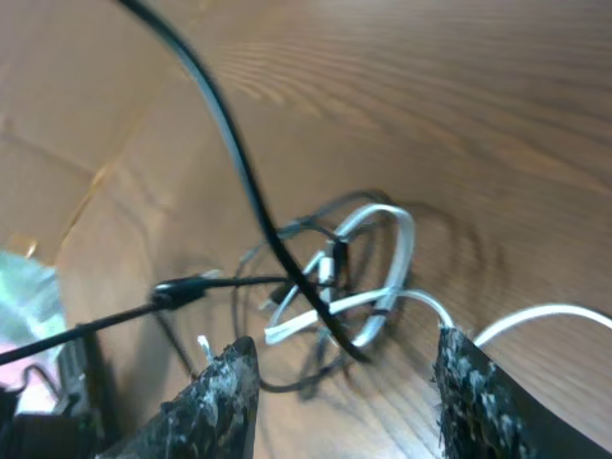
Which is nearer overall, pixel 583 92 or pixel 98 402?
pixel 583 92

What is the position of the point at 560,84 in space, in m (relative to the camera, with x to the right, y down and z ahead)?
(0.155, -0.088, 0.239)

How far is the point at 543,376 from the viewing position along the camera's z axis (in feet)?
0.62

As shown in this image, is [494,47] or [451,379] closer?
[451,379]

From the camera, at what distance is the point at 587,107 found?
0.729 ft

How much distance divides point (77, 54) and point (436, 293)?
2.700ft

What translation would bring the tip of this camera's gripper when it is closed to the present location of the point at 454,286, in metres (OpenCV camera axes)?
(0.081, -0.001, 0.145)

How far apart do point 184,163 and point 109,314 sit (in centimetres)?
22.7

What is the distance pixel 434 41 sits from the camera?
13.08 inches

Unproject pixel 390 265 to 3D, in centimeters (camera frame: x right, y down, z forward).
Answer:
(5.8, 2.5, 27.8)

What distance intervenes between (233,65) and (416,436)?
0.55 m

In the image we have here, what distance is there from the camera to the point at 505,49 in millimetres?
279

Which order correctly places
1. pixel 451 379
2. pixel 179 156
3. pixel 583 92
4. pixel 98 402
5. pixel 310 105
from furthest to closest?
1. pixel 179 156
2. pixel 98 402
3. pixel 310 105
4. pixel 583 92
5. pixel 451 379

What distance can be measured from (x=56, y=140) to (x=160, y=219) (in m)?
0.40

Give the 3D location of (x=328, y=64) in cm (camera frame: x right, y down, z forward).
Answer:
(2.4, -17.3, 43.3)

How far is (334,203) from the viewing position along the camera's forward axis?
34.2 cm

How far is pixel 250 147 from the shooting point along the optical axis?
1.577 feet

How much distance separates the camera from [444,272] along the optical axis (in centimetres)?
24.8

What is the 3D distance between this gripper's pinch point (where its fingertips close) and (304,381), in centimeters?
21.1

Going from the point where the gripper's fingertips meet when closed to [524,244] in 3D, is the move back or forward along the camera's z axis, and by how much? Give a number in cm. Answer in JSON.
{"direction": "forward", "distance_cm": 12.4}

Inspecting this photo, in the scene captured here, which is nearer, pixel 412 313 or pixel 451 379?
pixel 451 379

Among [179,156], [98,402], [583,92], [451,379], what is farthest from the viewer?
[179,156]

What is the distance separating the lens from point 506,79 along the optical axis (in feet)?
0.88

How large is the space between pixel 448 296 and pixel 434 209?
6.1cm

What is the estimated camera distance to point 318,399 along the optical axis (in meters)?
0.28

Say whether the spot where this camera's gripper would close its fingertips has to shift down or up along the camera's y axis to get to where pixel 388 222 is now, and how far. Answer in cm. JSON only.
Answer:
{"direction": "up", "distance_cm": 3.9}

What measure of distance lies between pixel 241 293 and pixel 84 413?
22.3cm
